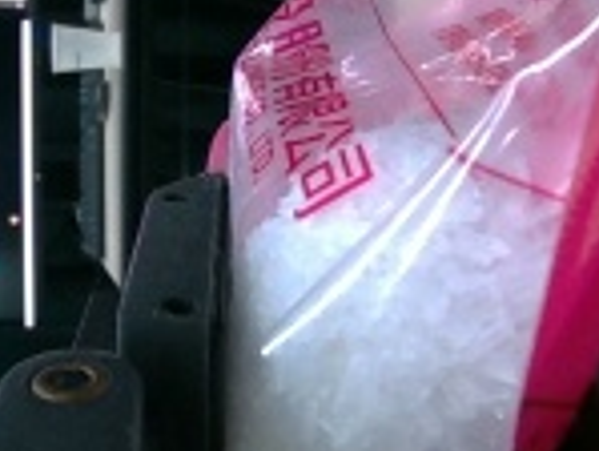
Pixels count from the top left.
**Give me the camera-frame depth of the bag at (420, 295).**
7.4 centimeters

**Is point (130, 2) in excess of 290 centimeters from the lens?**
no

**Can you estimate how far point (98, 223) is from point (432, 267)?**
149.7 centimeters

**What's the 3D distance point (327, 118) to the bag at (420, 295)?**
2.4 centimeters

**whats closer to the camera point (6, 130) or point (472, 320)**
point (472, 320)

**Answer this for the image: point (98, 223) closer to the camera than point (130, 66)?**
no

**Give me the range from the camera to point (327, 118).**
8.9 centimeters

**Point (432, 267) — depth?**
7.4 centimeters

